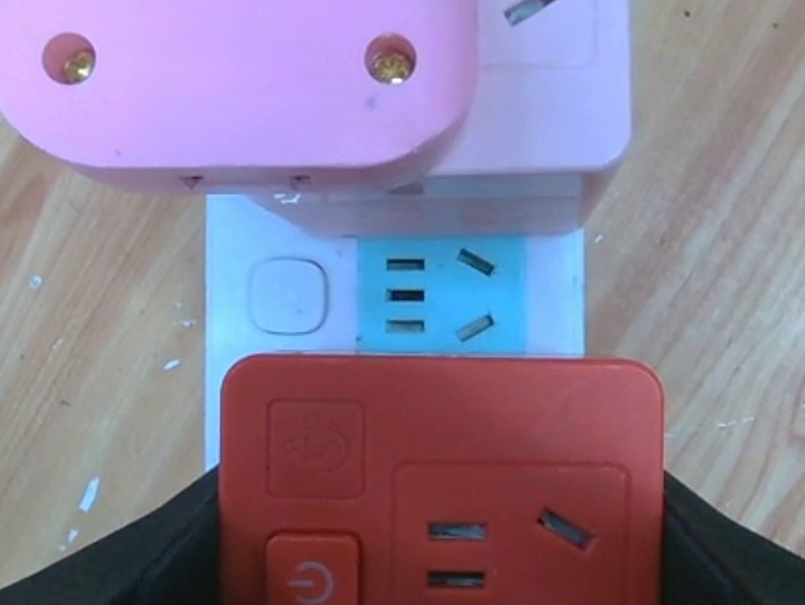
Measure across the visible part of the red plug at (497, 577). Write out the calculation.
Physical size ≈ 5.7 cm
Endpoints: (222, 572), (658, 581)
Size in the image = √((658 − 222)² + (581 − 572)²) = 436 px
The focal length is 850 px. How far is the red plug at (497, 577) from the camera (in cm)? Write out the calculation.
Depth = focal length × physical size ÷ size in the image = 850 × 5.7 ÷ 436 = 11.1 cm
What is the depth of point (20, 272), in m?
0.209
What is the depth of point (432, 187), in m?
0.121
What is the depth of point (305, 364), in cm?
11.0
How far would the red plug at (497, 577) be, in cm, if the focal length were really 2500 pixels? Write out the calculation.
Depth = focal length × physical size ÷ size in the image = 2500 × 5.7 ÷ 436 = 32.7 cm
